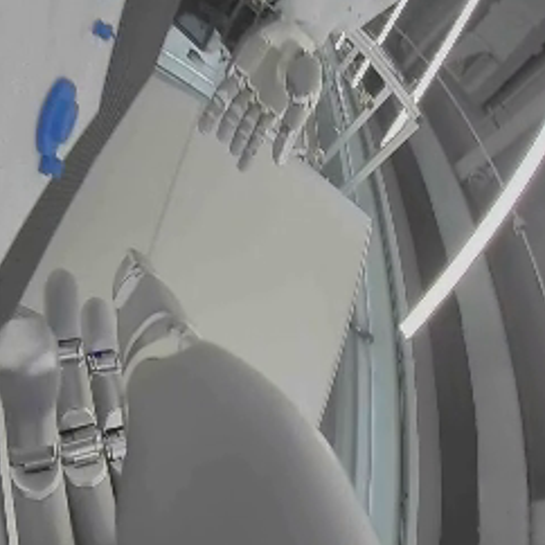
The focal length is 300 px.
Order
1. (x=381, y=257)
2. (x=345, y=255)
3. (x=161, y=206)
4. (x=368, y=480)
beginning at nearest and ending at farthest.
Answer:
(x=161, y=206)
(x=345, y=255)
(x=368, y=480)
(x=381, y=257)

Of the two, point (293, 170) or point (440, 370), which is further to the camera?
point (440, 370)

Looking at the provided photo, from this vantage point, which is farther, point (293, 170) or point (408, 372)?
point (408, 372)

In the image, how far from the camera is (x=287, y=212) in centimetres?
131.2

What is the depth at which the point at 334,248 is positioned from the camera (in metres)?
1.43

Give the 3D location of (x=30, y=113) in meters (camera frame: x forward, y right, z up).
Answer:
(0.181, -0.175, 0.115)

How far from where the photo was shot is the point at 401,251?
2466mm

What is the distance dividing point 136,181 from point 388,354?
77.47 inches

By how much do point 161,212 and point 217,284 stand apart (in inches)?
11.87

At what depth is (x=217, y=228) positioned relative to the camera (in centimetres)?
116.0

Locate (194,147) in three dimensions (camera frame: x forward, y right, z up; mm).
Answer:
(1147, -279, 397)

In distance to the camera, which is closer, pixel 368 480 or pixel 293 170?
pixel 293 170

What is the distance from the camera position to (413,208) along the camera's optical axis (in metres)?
2.66

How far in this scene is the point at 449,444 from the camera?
1879 millimetres

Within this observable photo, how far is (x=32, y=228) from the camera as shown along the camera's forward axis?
29.4 centimetres

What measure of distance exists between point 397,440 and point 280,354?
48.63 inches

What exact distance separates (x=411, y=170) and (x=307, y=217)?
190.2 centimetres

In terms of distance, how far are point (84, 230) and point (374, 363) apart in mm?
2123

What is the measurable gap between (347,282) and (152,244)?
89.6 centimetres

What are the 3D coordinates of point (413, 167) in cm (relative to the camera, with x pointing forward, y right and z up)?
(274.5, 131.0, 80.4)

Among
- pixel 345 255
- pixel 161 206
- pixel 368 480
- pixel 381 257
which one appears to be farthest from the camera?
pixel 381 257

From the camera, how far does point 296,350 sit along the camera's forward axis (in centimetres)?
129.5

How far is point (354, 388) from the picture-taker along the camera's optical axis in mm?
2202
